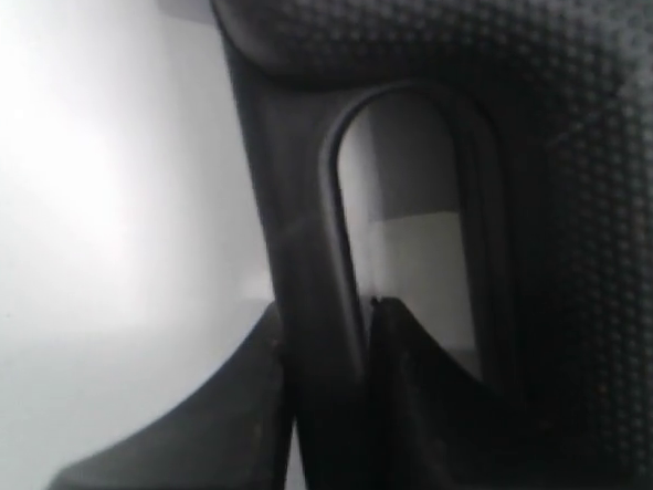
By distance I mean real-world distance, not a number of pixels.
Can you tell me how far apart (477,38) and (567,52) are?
1.1 centimetres

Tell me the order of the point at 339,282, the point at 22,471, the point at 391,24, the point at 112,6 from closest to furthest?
the point at 391,24, the point at 339,282, the point at 112,6, the point at 22,471

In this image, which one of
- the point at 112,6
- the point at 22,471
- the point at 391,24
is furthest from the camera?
the point at 22,471

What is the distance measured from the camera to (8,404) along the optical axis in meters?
0.13

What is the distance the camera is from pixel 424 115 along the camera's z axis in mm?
115

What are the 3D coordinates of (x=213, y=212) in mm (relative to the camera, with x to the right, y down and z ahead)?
(-25, -7, 118)

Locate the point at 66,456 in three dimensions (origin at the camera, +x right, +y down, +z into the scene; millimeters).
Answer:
(-59, 48, 129)

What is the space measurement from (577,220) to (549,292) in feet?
0.04

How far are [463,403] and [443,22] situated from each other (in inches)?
1.98

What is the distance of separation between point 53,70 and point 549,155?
9.7cm

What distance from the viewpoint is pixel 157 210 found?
118 mm

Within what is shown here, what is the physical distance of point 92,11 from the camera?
0.357ft

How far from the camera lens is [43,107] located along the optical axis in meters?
0.11

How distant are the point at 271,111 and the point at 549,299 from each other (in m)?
0.05

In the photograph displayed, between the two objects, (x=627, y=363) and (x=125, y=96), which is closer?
(x=627, y=363)

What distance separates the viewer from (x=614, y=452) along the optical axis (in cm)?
7.6

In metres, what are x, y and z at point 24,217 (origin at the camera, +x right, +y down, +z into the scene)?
(-0.064, -0.006, 0.117)

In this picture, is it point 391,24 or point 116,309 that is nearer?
point 391,24

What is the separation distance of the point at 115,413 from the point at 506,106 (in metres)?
0.11

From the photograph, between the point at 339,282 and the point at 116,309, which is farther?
the point at 116,309

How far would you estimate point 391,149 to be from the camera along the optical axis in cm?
11.7

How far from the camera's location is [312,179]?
0.08 metres

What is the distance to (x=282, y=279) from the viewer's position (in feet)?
0.28
